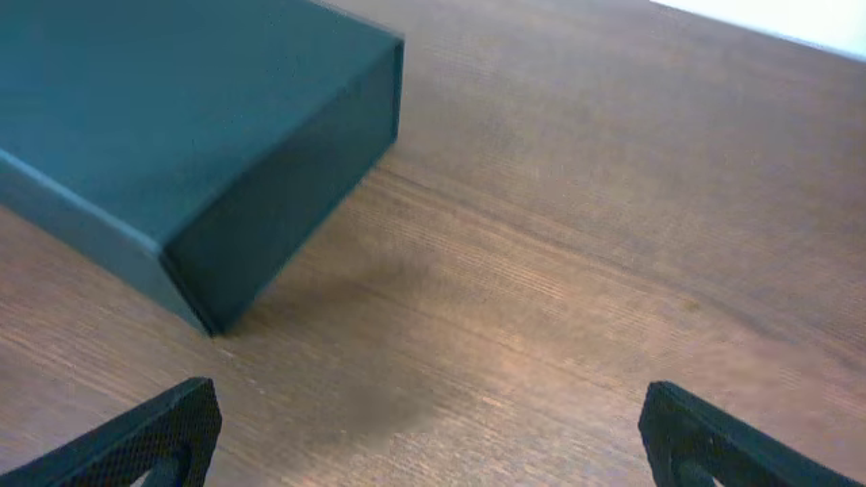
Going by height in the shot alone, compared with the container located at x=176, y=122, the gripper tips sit lower.
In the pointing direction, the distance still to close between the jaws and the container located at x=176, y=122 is 13 centimeters.
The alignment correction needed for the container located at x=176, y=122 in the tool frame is 12 centimeters left and 4 centimeters up.
